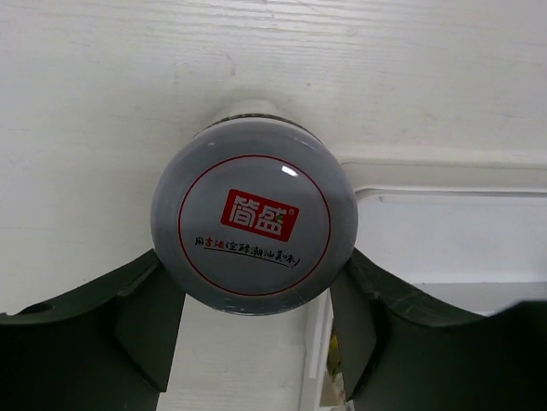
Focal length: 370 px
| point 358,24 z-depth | 7.8 in. |
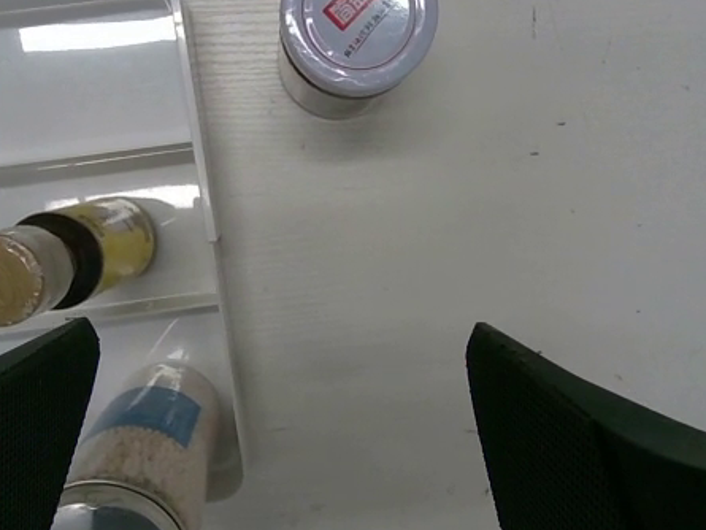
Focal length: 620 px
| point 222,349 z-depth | 13.3 in. |
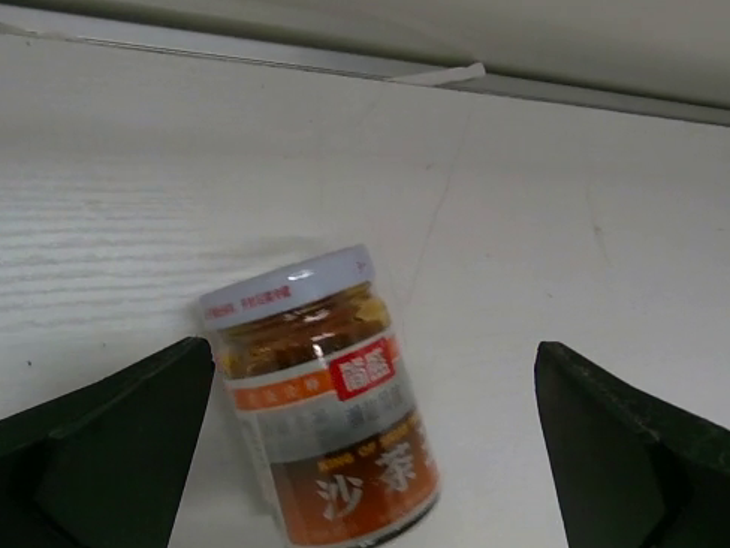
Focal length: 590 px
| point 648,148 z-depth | 13.0 in. |
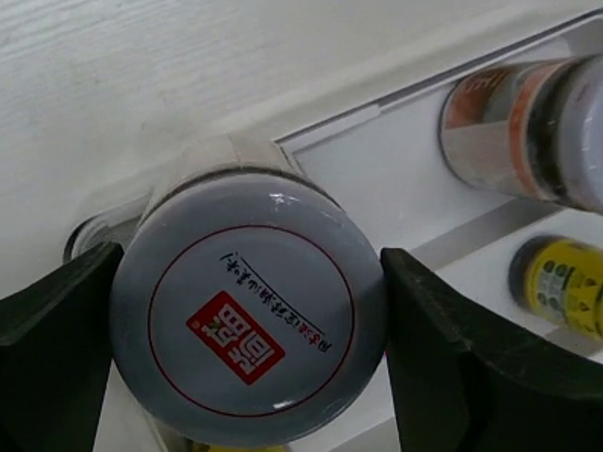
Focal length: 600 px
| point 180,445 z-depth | 10.1 in. |
